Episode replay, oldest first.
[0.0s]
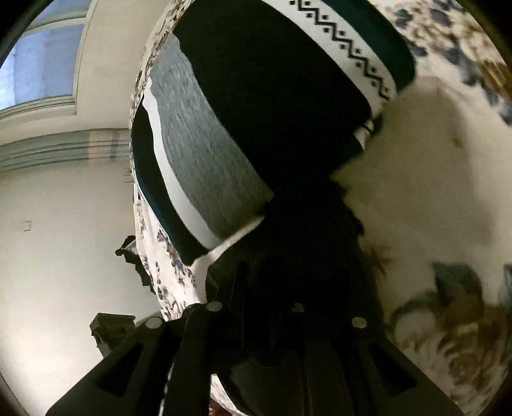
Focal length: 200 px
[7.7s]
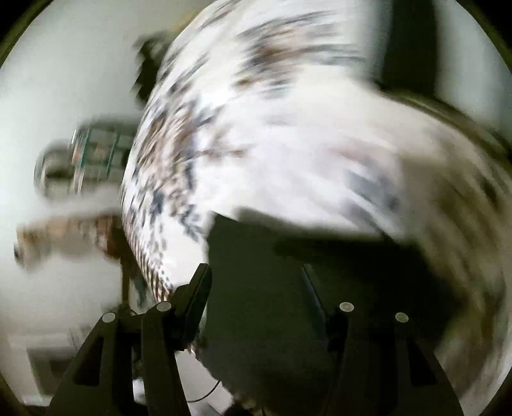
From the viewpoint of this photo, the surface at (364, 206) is 88 millimeters away.
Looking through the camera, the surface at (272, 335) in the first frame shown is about 70 millimeters away.
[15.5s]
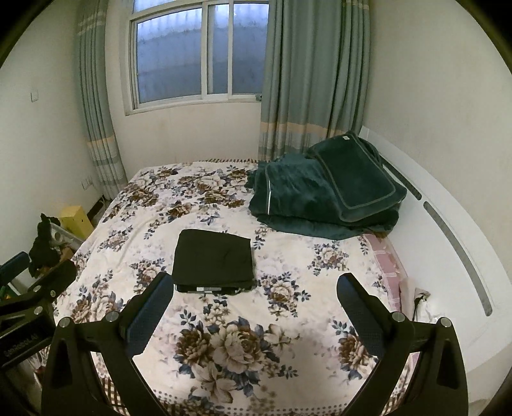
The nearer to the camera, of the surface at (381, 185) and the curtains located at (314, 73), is the surface at (381, 185).
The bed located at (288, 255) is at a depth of 919 millimeters.
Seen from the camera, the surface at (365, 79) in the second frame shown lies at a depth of 77 millimeters.
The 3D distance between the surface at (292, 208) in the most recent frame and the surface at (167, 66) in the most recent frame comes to 1783 millimeters.
